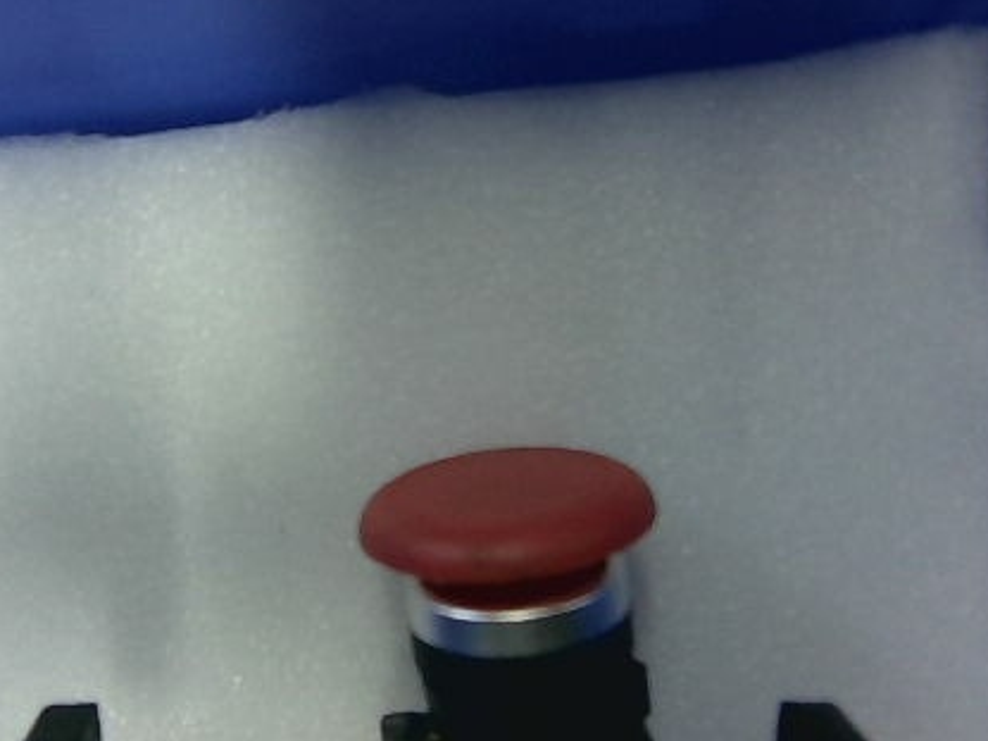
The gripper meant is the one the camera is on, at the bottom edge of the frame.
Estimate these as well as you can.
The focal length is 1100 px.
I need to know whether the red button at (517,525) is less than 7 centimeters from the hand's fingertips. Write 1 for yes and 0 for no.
1

